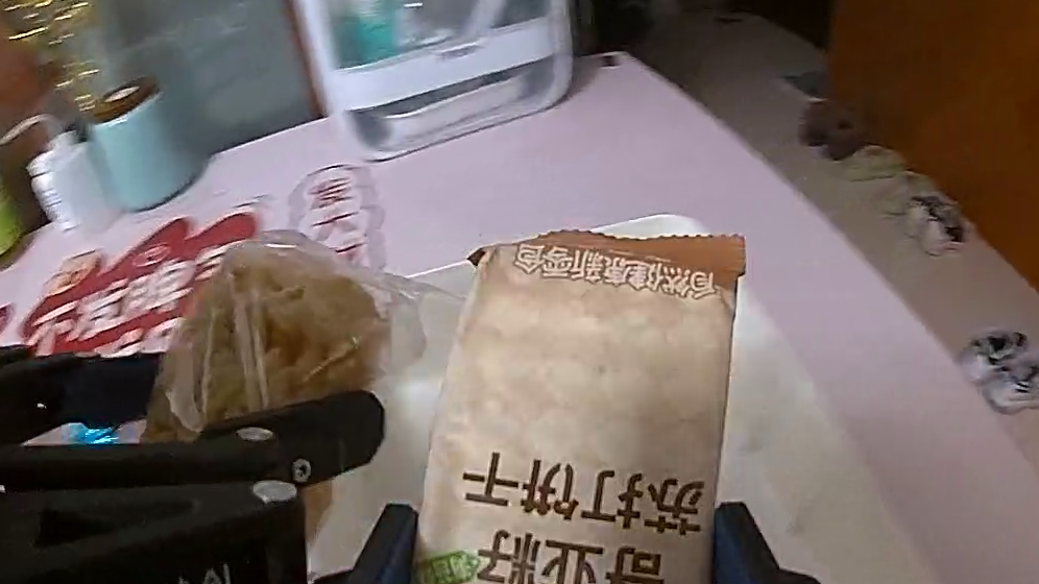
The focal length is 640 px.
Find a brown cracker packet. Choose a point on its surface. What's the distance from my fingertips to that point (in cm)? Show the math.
Where the fingertips would meet: pixel (569, 525), depth ≈ 12.9 cm
Brown cracker packet: pixel (574, 519), depth ≈ 10.9 cm
Ahead = object depth - fingertip depth = 10.9 - 12.9 = -2.0 cm
Right of the fingertips ≈ 0.1 cm
Down from the fingertips ≈ -0.7 cm
Total distance = √(ahead² + right² + down²) = √((-2.0)² + 0.1² + (-0.7)²) = 2.1 cm
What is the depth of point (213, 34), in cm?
62.4
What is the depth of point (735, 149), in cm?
59.7
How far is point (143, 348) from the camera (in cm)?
46.3
